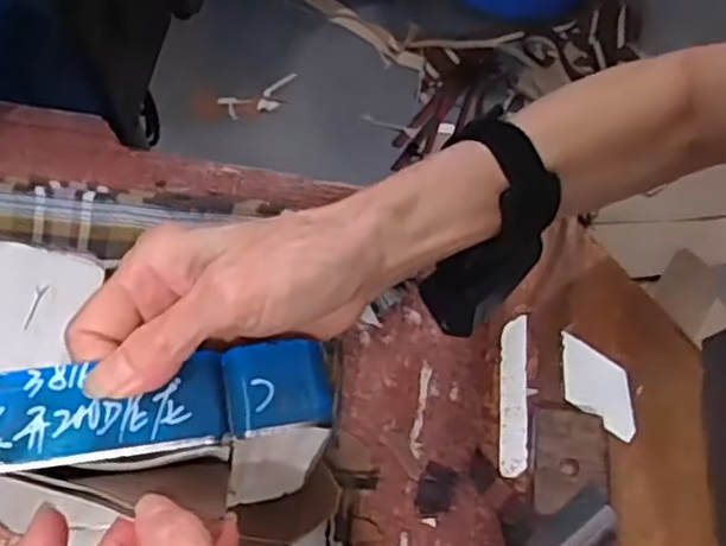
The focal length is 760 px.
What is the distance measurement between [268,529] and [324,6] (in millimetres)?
1560

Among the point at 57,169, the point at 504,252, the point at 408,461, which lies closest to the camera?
the point at 504,252

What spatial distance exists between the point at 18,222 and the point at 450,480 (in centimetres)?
28.8

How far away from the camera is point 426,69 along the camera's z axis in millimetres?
1695

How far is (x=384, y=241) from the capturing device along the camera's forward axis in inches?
11.86

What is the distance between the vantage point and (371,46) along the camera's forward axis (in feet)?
5.590

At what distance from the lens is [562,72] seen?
1.734m

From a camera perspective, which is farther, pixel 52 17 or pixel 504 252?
pixel 52 17

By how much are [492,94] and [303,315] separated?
59.93 inches

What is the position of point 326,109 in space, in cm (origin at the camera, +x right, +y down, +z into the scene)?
(-8.1, -36.5, 169.3)

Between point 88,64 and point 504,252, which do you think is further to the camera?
point 88,64

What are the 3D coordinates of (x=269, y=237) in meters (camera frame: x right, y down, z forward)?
(-0.034, -0.013, 0.277)

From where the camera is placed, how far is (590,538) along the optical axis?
1.264ft

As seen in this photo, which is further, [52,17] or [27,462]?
[52,17]

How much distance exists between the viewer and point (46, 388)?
0.885 feet

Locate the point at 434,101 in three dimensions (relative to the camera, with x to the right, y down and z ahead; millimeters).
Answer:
(160, -382, 1686)

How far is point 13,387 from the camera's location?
0.268 meters

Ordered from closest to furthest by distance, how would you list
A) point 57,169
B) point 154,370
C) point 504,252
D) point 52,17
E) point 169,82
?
1. point 154,370
2. point 504,252
3. point 57,169
4. point 52,17
5. point 169,82

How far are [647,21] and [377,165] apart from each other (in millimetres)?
741

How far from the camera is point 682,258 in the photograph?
1.553m

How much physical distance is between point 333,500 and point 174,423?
12.7 centimetres

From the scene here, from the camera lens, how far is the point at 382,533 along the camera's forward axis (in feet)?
1.249

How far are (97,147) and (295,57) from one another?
1.279m
